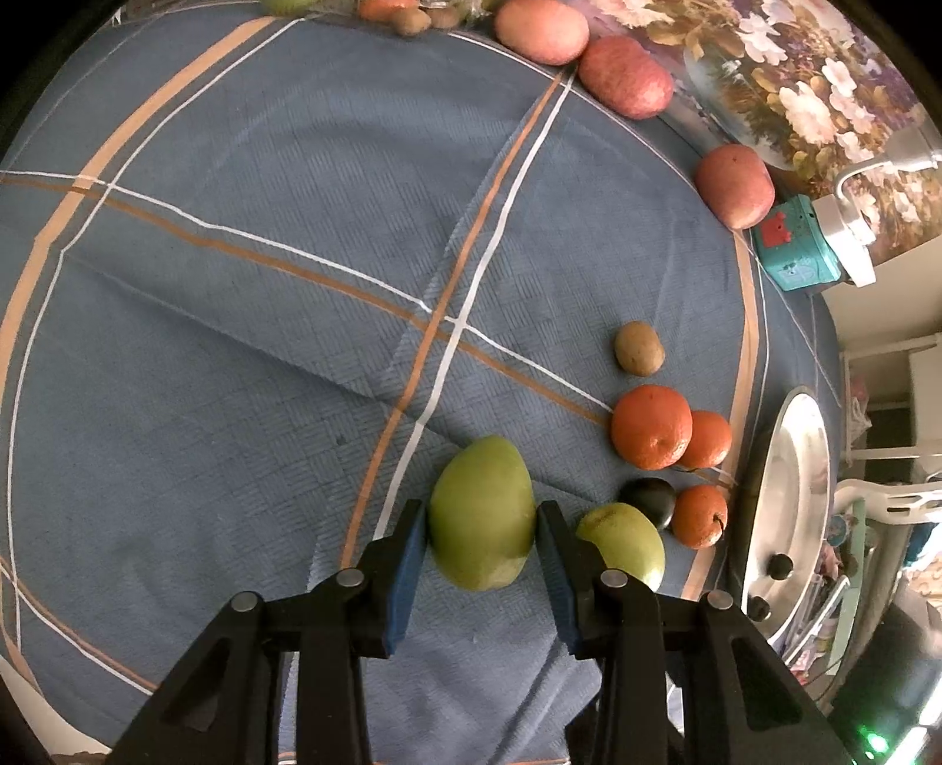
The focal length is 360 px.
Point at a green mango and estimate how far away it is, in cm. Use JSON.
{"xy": [481, 520], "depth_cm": 11.1}
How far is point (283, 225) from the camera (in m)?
0.117
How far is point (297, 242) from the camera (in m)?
0.119
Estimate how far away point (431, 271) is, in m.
0.138
